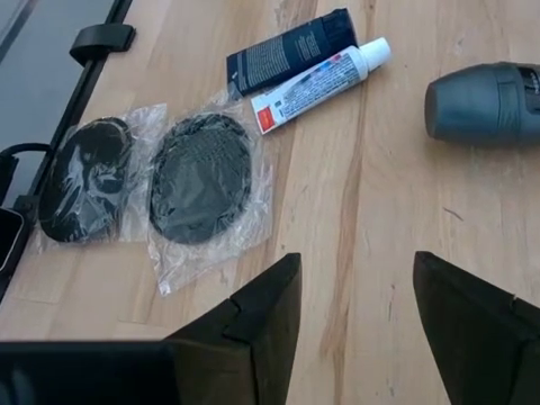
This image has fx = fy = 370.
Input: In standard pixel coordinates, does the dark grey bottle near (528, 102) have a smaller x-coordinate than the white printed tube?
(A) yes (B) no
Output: B
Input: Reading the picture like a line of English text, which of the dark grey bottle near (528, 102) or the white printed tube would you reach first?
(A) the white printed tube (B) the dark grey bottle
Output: A
